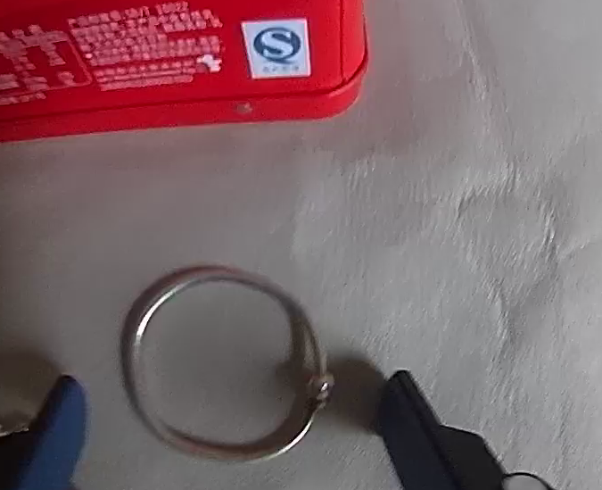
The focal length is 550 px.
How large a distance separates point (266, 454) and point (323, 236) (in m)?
0.055

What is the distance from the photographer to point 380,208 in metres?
0.141

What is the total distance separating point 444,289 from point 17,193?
0.410 ft

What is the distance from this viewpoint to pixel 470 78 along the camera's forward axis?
156mm

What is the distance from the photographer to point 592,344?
125mm

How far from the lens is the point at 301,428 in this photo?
12.2 centimetres

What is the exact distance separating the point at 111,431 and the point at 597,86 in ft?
0.574

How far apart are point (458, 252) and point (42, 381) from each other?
0.368ft

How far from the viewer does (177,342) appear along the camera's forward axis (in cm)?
13.1

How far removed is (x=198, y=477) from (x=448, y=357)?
0.213ft

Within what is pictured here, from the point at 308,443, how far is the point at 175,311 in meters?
0.046

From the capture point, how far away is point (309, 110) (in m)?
0.149

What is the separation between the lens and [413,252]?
0.136m

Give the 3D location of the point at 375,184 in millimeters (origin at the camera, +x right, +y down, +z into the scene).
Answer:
(20, -16, 144)

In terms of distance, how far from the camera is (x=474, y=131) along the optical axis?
149 mm

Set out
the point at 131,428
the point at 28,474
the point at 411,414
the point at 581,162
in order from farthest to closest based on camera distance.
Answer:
1. the point at 581,162
2. the point at 131,428
3. the point at 411,414
4. the point at 28,474

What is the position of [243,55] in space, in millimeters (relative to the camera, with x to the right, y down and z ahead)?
(-13, -46, 128)

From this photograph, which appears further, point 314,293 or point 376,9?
point 376,9

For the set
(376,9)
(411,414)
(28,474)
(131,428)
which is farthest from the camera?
(376,9)

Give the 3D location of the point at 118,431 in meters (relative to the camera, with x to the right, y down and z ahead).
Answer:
(-0.043, 0.046, 0.122)

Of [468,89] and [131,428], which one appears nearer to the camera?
[131,428]

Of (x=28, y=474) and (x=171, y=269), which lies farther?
(x=171, y=269)

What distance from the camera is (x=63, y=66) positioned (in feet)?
0.415
